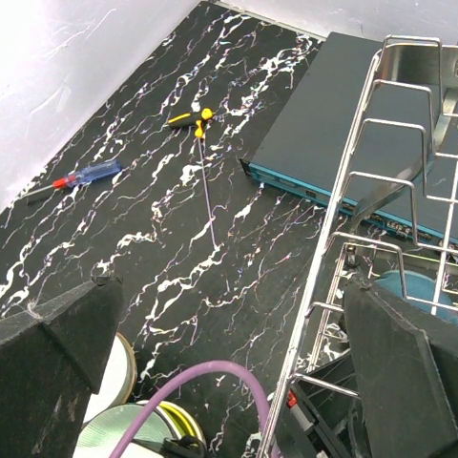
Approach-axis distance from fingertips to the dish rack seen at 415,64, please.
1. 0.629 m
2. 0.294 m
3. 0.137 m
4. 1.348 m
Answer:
3.
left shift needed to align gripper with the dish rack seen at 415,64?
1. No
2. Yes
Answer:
1.
